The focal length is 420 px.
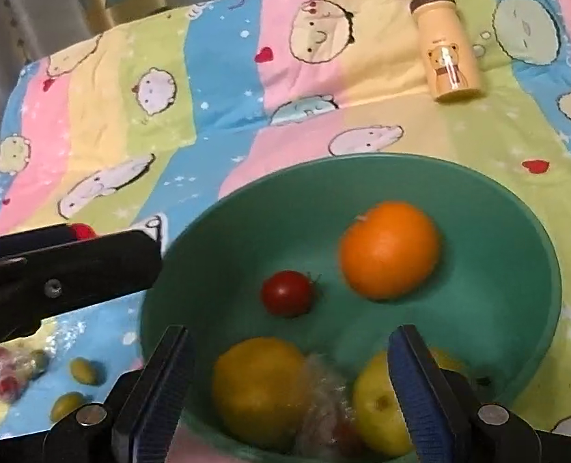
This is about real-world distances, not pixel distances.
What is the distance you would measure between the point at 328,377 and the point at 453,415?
0.430 ft

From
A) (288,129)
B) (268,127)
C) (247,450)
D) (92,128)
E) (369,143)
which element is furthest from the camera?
(92,128)

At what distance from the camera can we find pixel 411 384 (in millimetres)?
96

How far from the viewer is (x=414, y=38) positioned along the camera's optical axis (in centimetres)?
51.3

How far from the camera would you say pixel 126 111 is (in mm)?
652

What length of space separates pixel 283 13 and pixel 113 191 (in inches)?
13.74

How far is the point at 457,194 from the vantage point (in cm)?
23.8

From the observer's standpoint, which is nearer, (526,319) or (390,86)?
(526,319)

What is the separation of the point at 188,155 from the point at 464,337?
0.46m

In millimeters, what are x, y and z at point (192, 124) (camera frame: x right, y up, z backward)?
(-148, 169, -641)

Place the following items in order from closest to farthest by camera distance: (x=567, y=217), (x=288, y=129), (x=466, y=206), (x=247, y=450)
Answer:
(x=247, y=450), (x=466, y=206), (x=567, y=217), (x=288, y=129)

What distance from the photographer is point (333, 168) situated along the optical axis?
27.6 cm

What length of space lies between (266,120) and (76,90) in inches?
14.28

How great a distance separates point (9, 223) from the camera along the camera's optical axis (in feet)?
1.90

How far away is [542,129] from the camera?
389 mm

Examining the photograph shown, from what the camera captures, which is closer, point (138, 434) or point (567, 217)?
point (138, 434)

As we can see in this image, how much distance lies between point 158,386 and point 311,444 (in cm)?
11.6

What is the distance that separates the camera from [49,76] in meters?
0.69

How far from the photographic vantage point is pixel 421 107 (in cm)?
48.9

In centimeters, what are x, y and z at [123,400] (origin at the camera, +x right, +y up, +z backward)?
(-3.6, -3.7, -8.3)

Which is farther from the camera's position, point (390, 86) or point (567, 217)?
point (390, 86)

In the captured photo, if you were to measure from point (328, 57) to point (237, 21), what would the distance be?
0.16m

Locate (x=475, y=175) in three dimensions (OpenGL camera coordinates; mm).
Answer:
(110, 32, -225)
